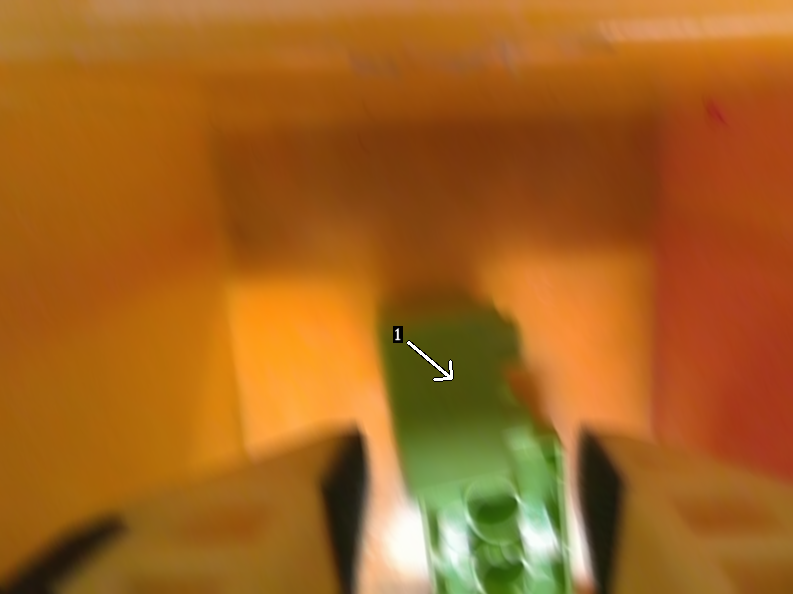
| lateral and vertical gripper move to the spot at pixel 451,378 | 0.4 cm left / 0.5 cm up. |
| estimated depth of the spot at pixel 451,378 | 10.4 cm. |
